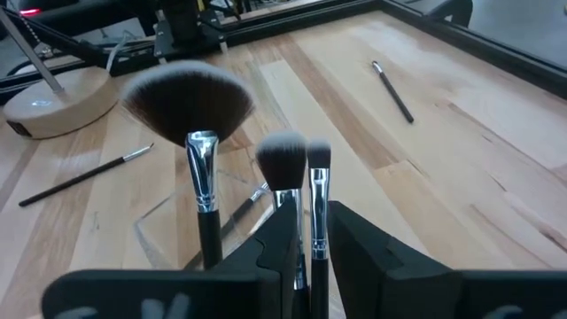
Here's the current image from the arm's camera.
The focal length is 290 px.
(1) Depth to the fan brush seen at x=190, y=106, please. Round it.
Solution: 0.15 m
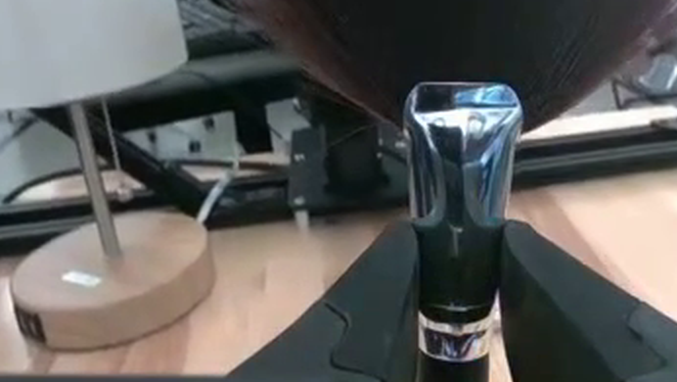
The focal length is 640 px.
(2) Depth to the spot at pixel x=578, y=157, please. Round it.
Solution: 0.60 m
